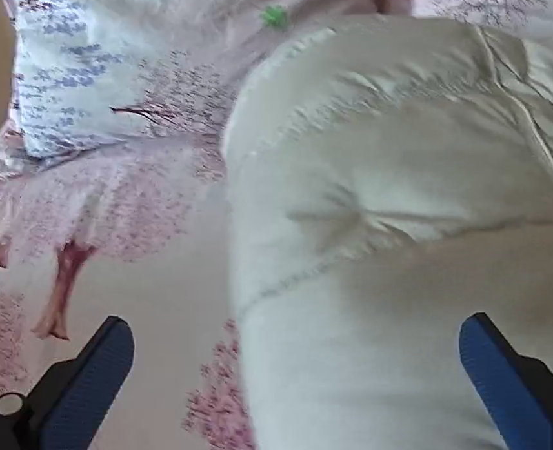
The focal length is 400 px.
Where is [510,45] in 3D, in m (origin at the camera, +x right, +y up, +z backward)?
(0.153, 0.117, -0.207)

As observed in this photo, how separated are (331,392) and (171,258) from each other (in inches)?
8.21

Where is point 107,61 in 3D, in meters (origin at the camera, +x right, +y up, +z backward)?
(-0.160, 0.151, -0.325)

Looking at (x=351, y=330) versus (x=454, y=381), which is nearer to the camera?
(x=454, y=381)

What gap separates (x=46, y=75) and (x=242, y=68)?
206 mm

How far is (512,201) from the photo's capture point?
0.158 m

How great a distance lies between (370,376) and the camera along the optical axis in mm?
136

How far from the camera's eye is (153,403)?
0.810ft

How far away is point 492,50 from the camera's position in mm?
201

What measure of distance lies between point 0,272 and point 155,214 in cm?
17.2

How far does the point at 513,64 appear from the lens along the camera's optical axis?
197 mm

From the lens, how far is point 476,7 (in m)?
0.312

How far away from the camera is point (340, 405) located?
0.137 metres

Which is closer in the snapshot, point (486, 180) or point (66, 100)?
point (486, 180)

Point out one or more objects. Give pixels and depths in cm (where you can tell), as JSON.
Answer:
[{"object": "bed", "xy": [119, 435], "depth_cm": 23.2}, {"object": "jacket", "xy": [428, 254]}]

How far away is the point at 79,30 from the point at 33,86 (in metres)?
0.087

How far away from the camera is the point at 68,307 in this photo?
29.4 centimetres
